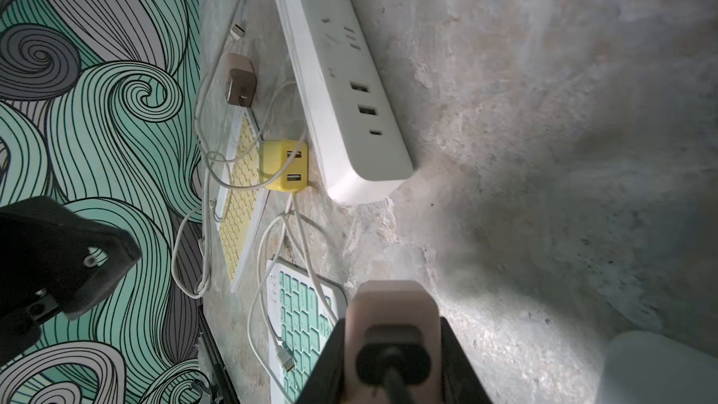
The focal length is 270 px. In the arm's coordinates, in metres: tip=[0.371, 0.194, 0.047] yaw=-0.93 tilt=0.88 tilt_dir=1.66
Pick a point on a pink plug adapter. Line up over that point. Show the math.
Pink plug adapter: at (391, 308)
Spot straight below the gripper: (463, 289)
Gap right in the picture ≈ 0.015 m (as if seen from straight overhead; perspective puts the point's pixel left of the landing spot)
Gap up in the picture ≈ 0.019 m (as if seen from straight overhead; perspective puts the point's pixel below the landing spot)
Picture right, in the arm's axes = (cos(yaw), sin(yaw)) = (cos(-0.93), sin(-0.93)) = (0.598, -0.802)
Picture up, in the arm's axes = (-sin(yaw), cos(yaw)) = (0.802, 0.598)
Move = gap right * picture right + gap up * picture up = 0.015 * (0.598, -0.802) + 0.019 * (0.802, 0.598) = (0.024, -0.001) m
Target = tip + move = (0.371, 0.194) + (0.024, -0.001) = (0.395, 0.193) m
Distance to move = sqrt(0.024^2 + (-0.001)^2) = 0.024 m
Lined up before moving (within 0.02 m)? 0.024 >= 0.02, so no
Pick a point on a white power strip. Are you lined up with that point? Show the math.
White power strip: at (341, 80)
Spot straight below the gripper: (463, 289)
Gap right in the picture ≈ -0.050 m
Gap up in the picture ≈ 0.096 m
Picture right, in the arm's axes = (cos(yaw), sin(yaw)) = (cos(-0.93), sin(-0.93)) = (0.598, -0.802)
Picture up, in the arm's axes = (-sin(yaw), cos(yaw)) = (0.802, 0.598)
Move = gap right * picture right + gap up * picture up = -0.050 * (0.598, -0.802) + 0.096 * (0.802, 0.598) = (0.047, 0.098) m
Target = tip + move = (0.371, 0.194) + (0.047, 0.098) = (0.418, 0.292) m
Distance to move = sqrt(0.047^2 + 0.098^2) = 0.109 m
Lined up (within 0.02 m)? 0.109 >= 0.02, so no
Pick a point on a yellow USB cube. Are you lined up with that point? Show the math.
Yellow USB cube: at (284, 165)
Spot straight below the gripper: (463, 289)
Gap right in the picture ≈ -0.147 m
Gap up in the picture ≈ 0.056 m
Picture right, in the arm's axes = (cos(yaw), sin(yaw)) = (cos(-0.93), sin(-0.93)) = (0.598, -0.802)
Picture up, in the arm's axes = (-sin(yaw), cos(yaw)) = (0.802, 0.598)
Move = gap right * picture right + gap up * picture up = -0.147 * (0.598, -0.802) + 0.056 * (0.802, 0.598) = (-0.043, 0.151) m
Target = tip + move = (0.371, 0.194) + (-0.043, 0.151) = (0.328, 0.345) m
Distance to move = sqrt((-0.043)^2 + 0.151^2) = 0.157 m
Lined up (within 0.02 m)? 0.157 >= 0.02, so no
